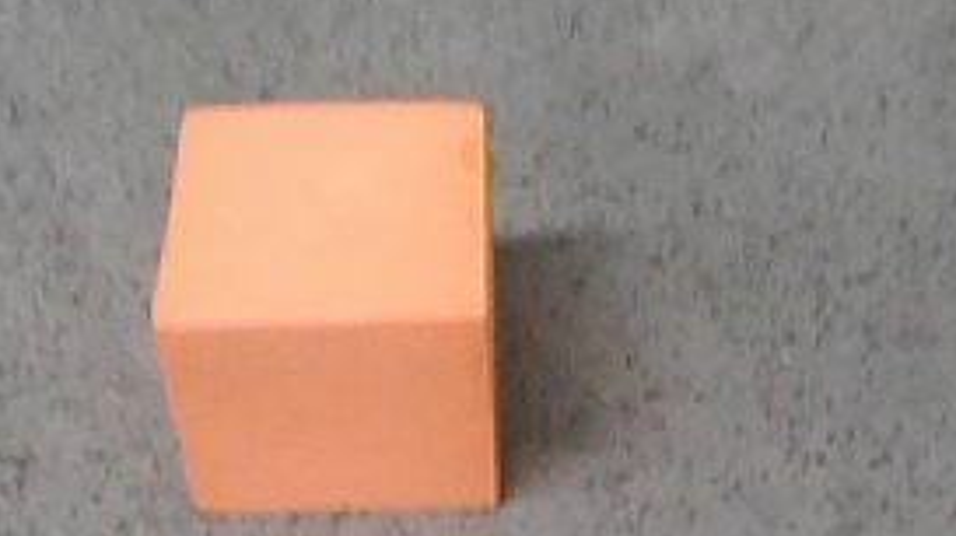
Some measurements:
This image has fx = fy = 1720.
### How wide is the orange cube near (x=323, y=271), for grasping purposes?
2.4 inches

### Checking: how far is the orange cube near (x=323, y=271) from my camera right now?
12.3 inches

